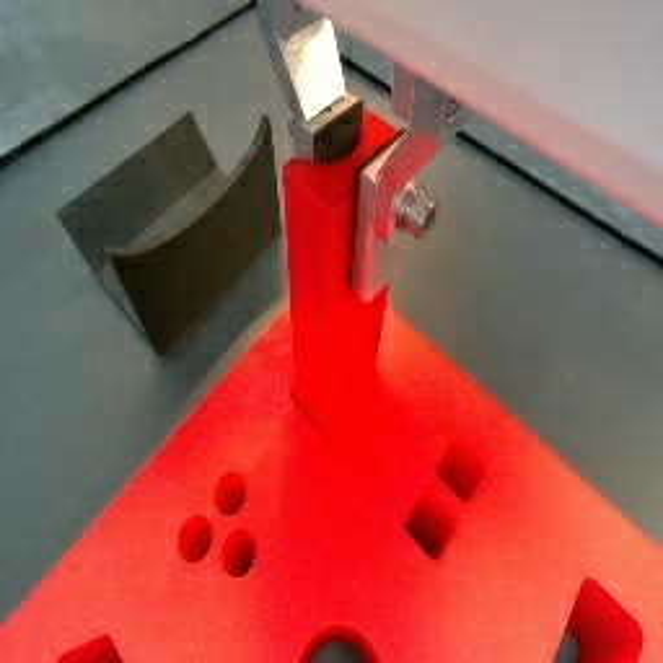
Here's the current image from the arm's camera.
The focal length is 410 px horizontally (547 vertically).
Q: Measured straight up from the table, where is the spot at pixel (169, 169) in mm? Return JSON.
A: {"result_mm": 22}
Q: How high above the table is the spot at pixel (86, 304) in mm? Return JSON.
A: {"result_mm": 0}
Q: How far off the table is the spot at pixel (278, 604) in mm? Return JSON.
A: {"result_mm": 50}
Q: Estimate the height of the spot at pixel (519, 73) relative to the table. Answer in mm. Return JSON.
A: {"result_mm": 194}
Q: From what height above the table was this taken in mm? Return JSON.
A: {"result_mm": 231}
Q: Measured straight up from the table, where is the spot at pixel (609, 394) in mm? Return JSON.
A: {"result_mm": 0}
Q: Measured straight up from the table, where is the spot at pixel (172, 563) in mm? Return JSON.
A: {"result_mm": 50}
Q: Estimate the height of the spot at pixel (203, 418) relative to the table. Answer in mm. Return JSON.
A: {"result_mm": 49}
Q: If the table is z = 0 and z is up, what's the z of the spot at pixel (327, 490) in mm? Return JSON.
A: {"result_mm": 50}
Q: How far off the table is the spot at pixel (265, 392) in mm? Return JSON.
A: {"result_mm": 49}
